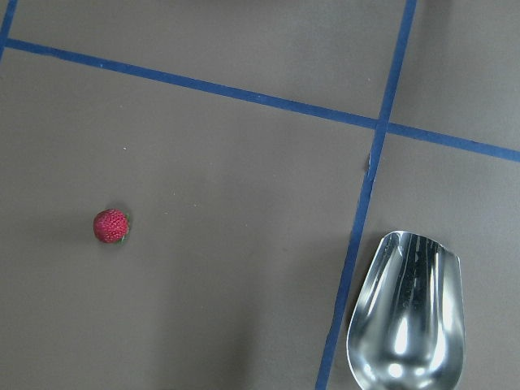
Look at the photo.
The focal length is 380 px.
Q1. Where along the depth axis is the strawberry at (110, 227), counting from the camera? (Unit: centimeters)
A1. Around 34.6cm

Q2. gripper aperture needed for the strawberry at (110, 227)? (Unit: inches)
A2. Around 1.3in

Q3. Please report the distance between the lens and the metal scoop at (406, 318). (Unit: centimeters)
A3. Around 33.0cm

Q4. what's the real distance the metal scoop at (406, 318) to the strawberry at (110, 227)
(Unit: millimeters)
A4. Around 278mm

